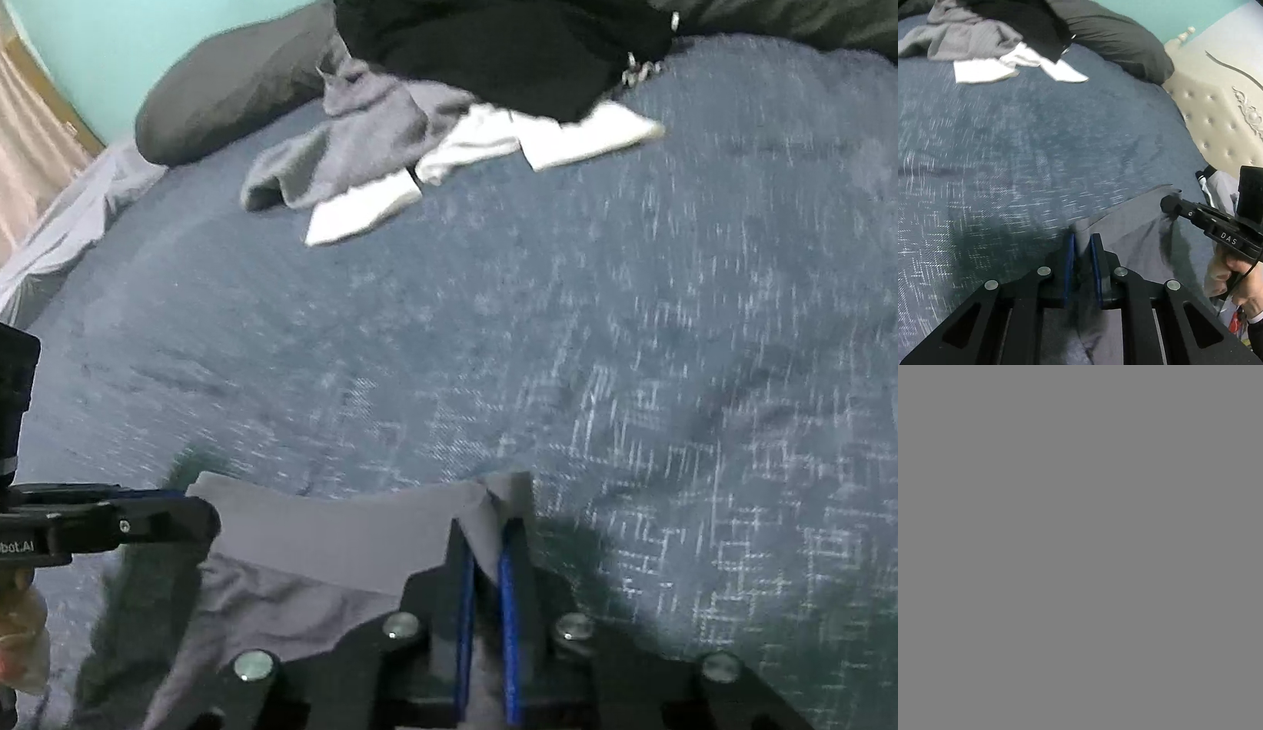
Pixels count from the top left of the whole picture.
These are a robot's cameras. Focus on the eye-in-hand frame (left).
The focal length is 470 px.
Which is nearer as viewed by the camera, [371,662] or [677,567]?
[371,662]

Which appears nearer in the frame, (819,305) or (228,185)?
(819,305)

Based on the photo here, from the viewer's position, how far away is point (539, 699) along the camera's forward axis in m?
0.06

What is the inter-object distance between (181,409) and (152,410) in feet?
0.15

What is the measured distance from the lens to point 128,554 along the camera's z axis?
23.3 cm

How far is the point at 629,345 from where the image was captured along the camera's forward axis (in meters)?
0.20

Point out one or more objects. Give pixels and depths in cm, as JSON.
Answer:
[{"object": "blue bed", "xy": [757, 347], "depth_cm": 17.2}]

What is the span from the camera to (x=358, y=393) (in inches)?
9.53

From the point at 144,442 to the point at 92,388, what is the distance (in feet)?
0.64

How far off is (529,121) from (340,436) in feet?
1.05

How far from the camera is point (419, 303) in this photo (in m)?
0.27

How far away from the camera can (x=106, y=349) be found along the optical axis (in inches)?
17.69

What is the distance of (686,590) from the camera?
0.13 meters

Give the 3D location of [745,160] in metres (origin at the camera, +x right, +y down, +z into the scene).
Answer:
(0.198, -0.148, 0.257)

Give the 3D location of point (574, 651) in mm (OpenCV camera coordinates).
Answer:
(20, 47, 66)

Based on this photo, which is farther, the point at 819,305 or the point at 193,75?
the point at 193,75

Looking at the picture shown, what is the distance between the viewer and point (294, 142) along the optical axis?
19.75 inches

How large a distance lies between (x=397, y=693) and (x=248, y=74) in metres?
0.98
